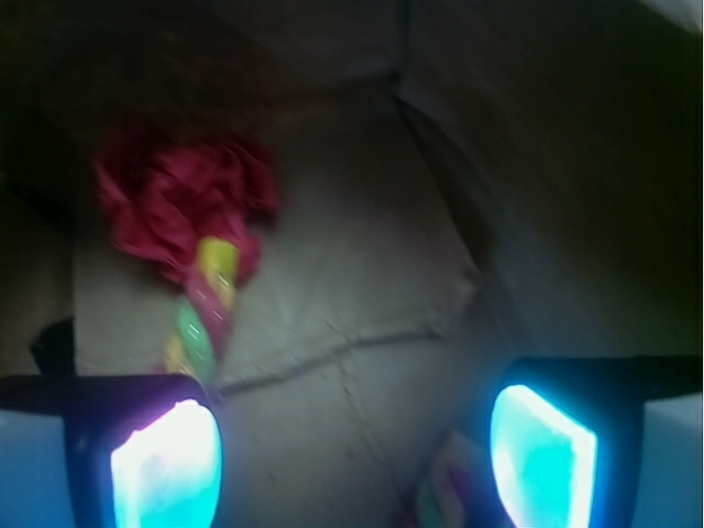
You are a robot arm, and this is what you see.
**Question:** Point [194, 228] is how far from the camera?
**Answer:** The depth is 5 inches.

**Question:** Point [154, 283] is how far from the camera?
**Answer:** The depth is 6 inches.

